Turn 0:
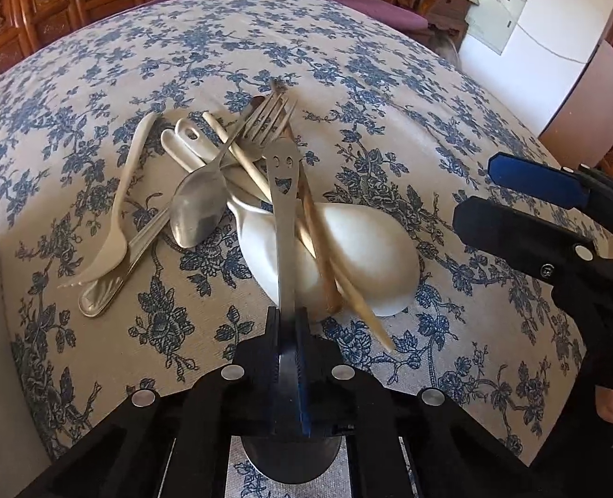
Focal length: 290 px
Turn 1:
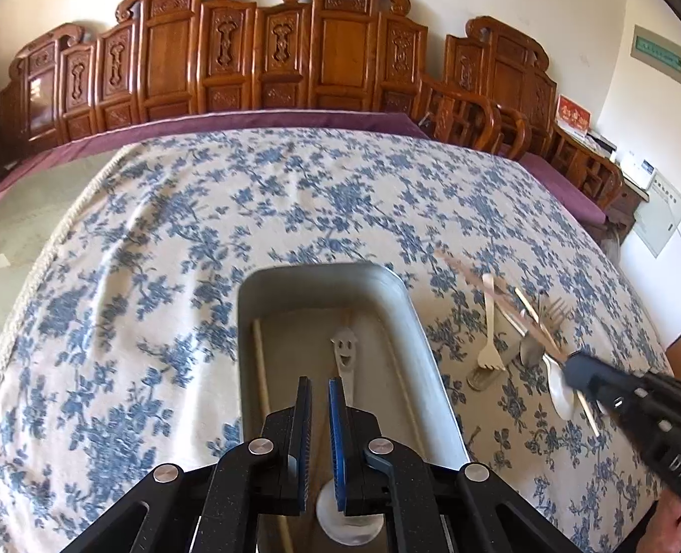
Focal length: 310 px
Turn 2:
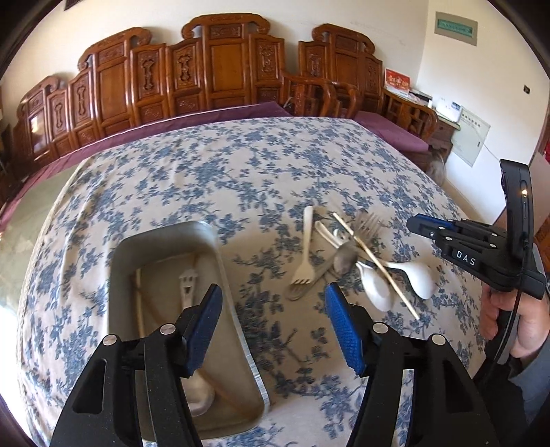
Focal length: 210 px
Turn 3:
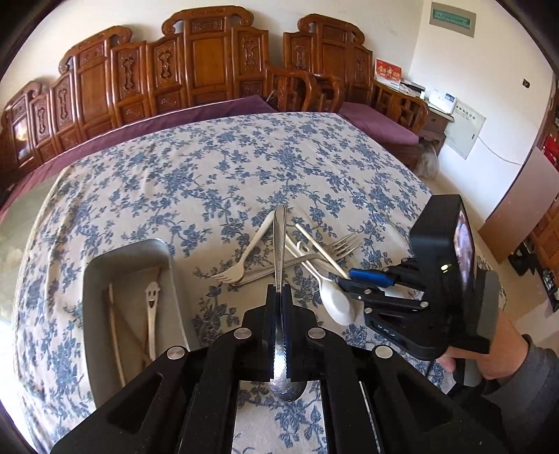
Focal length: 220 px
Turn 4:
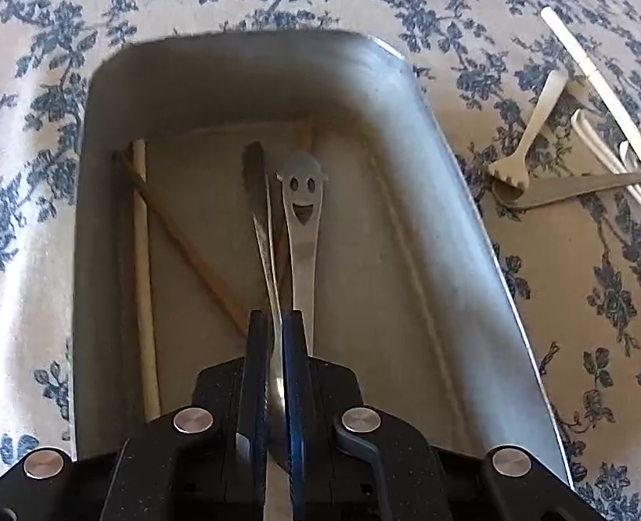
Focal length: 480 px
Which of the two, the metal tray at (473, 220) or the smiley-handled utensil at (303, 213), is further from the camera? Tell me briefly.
The smiley-handled utensil, by depth.

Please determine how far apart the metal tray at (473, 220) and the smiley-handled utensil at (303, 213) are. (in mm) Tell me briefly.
Around 74 mm.

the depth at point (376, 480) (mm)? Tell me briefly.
Approximately 72 mm.

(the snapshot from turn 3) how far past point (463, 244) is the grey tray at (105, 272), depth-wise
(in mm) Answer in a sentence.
I'd say 100 mm.

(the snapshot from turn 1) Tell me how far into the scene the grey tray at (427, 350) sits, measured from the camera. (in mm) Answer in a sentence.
I'd say 192 mm.

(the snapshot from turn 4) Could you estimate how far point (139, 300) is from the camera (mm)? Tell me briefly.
About 167 mm.

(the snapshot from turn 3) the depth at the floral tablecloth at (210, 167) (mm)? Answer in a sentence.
I'd say 396 mm.

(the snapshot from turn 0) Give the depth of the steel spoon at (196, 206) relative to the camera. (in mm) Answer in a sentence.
I'd estimate 140 mm.

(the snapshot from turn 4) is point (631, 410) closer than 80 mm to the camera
No.

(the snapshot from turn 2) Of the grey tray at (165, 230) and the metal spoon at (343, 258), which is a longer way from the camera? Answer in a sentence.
I'd go with the metal spoon.

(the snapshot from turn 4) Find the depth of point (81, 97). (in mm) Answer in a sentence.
It's about 215 mm away.

